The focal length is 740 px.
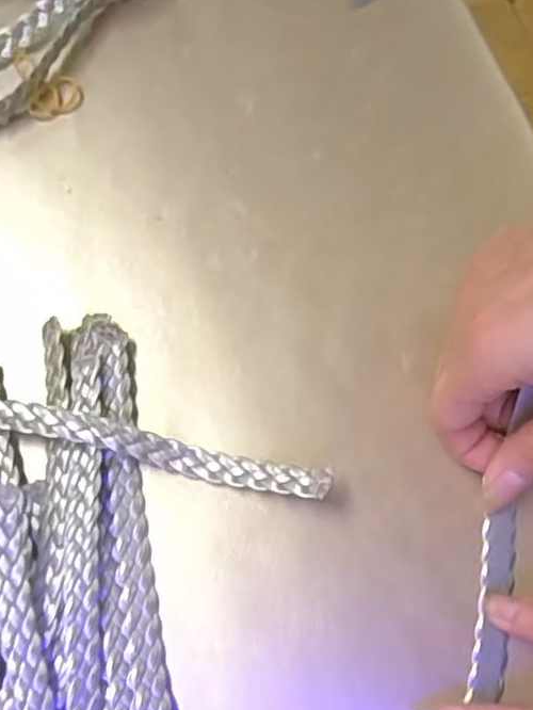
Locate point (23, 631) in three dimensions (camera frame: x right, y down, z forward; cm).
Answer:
(-8.5, 9.8, 25.2)

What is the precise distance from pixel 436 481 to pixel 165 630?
0.120 m

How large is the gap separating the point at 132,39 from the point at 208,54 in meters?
0.037

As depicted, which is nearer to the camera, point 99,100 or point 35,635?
point 35,635

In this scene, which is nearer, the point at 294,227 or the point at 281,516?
the point at 281,516

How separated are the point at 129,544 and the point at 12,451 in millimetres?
60

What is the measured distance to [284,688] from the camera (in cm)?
25.9

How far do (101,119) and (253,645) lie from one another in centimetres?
24.3

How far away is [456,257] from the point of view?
1.059 feet

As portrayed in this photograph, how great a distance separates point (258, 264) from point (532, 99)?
3.635 feet

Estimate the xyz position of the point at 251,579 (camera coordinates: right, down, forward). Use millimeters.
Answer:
(-6, 86, 273)

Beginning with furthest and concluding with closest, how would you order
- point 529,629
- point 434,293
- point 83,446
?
point 434,293, point 83,446, point 529,629

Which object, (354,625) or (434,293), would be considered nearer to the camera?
(354,625)

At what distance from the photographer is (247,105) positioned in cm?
35.7

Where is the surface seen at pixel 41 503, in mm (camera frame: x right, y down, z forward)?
(-87, 58, 282)

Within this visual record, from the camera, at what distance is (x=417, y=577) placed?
0.273m

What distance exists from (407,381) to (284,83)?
0.156 metres

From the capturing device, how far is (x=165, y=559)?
0.907 ft

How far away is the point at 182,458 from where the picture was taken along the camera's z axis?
290 mm

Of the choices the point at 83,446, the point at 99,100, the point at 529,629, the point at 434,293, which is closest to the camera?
the point at 529,629

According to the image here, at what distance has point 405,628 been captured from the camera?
26.8 centimetres

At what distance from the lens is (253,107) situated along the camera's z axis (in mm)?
357

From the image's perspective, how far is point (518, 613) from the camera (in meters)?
0.255
